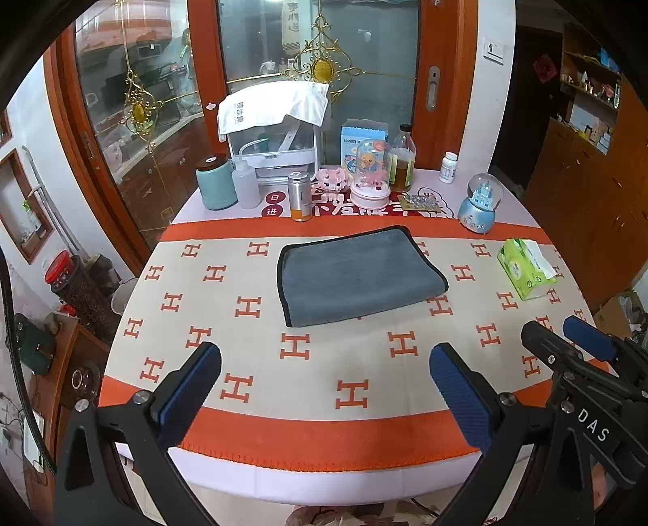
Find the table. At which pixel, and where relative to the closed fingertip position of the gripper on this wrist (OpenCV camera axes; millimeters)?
[251,364], offset (-111, 106, 231)

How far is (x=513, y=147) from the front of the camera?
2.13 meters

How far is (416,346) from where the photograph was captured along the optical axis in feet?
1.23

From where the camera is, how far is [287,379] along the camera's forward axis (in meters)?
0.35

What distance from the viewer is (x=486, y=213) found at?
19.85 inches

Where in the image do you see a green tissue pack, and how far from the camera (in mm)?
(524, 273), 398 mm

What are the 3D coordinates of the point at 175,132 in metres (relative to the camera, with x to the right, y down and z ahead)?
(-0.556, -0.539, 0.713)

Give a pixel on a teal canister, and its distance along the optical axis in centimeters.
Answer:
(215, 186), 58.0 centimeters

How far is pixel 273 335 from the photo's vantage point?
1.297 feet

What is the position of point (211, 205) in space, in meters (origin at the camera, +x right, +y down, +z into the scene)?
(-0.306, -0.190, 0.619)

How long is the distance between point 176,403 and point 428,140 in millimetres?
925

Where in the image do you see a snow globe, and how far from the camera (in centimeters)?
(478,208), 50.8 centimeters

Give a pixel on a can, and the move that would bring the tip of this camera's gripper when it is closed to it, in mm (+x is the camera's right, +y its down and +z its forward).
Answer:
(301, 196), offset (-48, -208, 407)

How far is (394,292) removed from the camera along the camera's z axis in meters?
0.42

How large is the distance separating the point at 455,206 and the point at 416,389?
20.98 inches

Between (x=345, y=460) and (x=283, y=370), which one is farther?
(x=283, y=370)

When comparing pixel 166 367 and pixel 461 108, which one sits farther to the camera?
pixel 461 108

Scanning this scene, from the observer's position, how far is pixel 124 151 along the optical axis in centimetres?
72.1

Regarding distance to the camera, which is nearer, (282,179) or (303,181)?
(303,181)

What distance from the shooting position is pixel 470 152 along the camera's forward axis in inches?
28.25

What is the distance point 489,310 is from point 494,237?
0.822 feet

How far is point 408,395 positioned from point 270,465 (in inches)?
8.79
